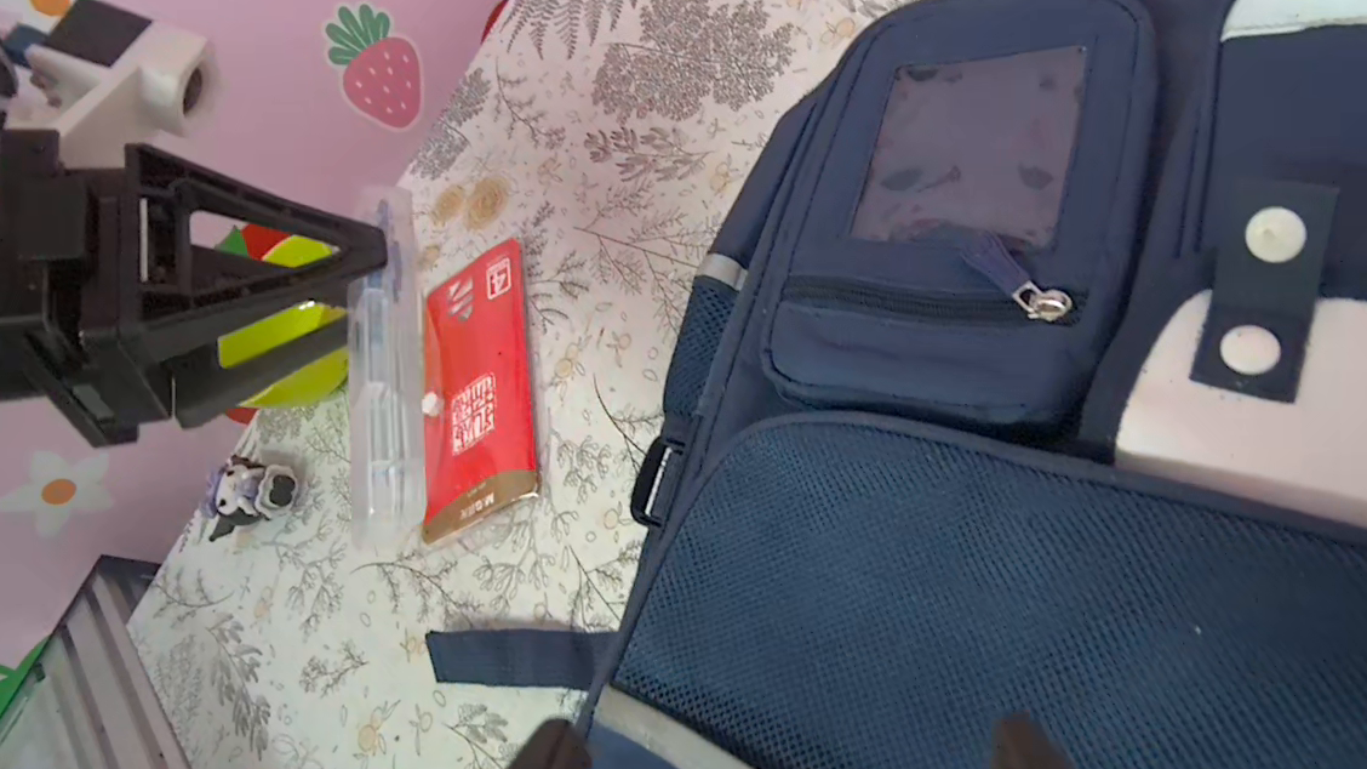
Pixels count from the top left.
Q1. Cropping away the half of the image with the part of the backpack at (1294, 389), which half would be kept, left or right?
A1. Left.

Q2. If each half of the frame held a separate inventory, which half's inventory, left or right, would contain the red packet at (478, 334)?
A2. Left.

